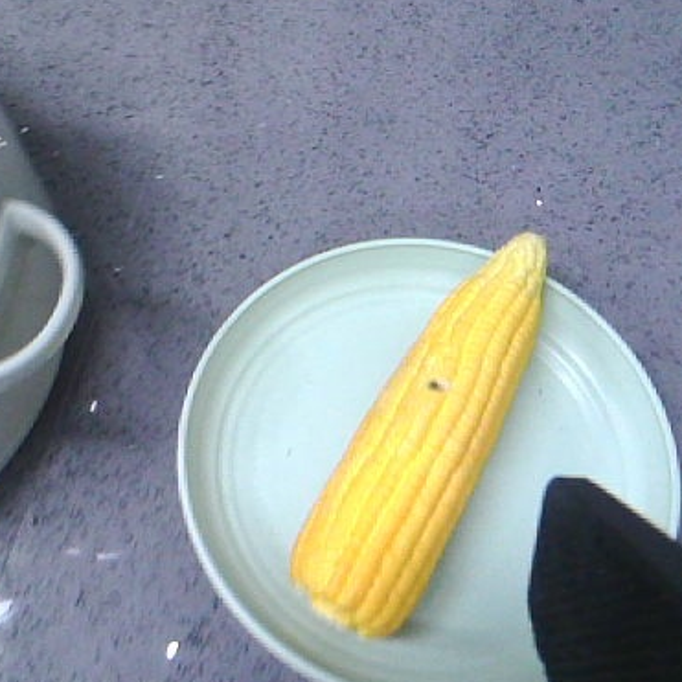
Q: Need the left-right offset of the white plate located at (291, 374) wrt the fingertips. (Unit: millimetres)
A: 11 millimetres right.
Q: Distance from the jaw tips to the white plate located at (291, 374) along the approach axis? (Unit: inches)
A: About 10 inches.
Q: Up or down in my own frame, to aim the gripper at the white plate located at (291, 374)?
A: Down.
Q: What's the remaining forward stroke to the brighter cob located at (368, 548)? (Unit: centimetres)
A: About 17 centimetres.
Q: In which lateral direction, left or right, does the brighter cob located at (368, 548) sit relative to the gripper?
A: Right.
